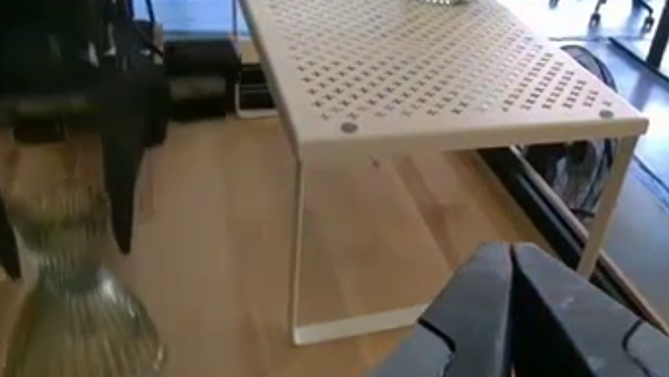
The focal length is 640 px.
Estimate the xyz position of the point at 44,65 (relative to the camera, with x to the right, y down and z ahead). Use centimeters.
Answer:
(-12.4, -5.4, 30.2)

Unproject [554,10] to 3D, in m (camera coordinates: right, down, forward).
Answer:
(1.257, -1.024, 3.459)

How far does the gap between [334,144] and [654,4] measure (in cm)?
378.2

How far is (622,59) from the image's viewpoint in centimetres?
317.8

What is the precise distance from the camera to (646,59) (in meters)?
3.08

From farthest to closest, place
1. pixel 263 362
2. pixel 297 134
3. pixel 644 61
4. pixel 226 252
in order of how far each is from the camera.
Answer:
pixel 644 61
pixel 226 252
pixel 263 362
pixel 297 134

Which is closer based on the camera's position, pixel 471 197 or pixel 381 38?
pixel 381 38

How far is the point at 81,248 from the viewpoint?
0.30 meters

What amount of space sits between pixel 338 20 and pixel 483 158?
9.00 inches

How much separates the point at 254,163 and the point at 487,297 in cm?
52.3

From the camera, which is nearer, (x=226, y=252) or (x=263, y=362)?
(x=263, y=362)

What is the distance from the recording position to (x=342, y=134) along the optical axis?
34.1 cm

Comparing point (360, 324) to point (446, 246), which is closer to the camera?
point (360, 324)

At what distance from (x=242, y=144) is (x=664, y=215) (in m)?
1.89

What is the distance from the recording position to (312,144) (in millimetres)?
335

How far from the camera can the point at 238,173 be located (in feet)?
1.91

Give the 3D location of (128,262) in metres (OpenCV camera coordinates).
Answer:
(-0.140, 0.050, 0.482)

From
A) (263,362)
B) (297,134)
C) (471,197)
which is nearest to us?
(297,134)

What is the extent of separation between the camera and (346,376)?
15.90 inches

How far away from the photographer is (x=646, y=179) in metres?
2.24

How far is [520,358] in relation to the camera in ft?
0.28

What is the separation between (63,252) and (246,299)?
6.72 inches

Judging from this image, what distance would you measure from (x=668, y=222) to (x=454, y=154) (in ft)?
5.69
